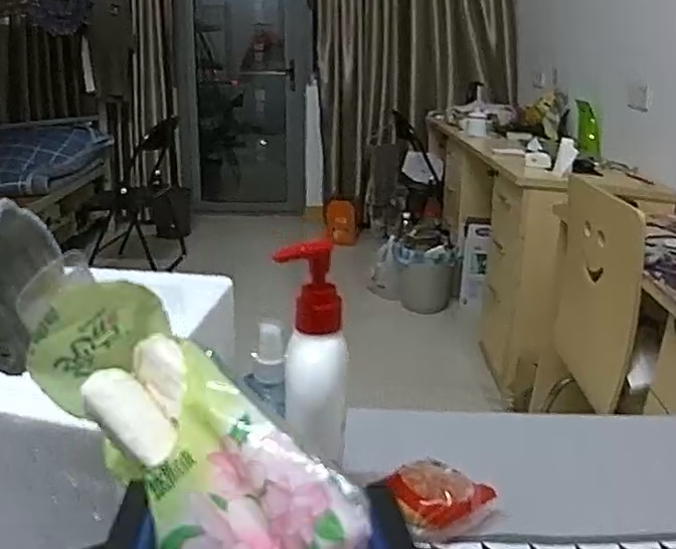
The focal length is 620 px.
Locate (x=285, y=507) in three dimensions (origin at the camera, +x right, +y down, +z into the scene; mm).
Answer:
(-9, 42, 106)

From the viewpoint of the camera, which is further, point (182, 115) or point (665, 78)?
point (182, 115)

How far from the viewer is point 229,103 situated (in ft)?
12.733

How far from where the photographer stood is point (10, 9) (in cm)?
283.3

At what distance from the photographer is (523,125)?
9.248ft

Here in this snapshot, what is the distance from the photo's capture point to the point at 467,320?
8.477 feet

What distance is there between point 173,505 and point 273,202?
159.31 inches

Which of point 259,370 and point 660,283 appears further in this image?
point 660,283

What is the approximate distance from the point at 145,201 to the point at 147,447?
10.104 feet

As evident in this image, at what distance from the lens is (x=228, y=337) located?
0.388 metres

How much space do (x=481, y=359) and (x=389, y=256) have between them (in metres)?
0.649

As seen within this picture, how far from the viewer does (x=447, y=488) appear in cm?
40.8

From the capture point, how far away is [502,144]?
2.418 m

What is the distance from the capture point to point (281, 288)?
286.0 cm

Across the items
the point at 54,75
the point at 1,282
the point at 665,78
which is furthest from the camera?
the point at 54,75

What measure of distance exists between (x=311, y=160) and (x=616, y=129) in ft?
6.988

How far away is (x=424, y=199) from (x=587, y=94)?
1.034 metres

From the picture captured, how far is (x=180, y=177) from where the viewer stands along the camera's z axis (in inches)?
155.46

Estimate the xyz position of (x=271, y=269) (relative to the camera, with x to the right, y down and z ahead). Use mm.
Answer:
(-334, -23, 3088)

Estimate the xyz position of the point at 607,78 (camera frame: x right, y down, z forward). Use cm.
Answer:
(112.7, -82.4, 230.5)

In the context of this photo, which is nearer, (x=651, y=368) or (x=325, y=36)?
(x=651, y=368)

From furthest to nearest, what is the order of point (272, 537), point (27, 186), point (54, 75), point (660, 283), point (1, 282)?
point (54, 75), point (27, 186), point (660, 283), point (1, 282), point (272, 537)

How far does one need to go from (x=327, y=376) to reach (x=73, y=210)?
3282mm
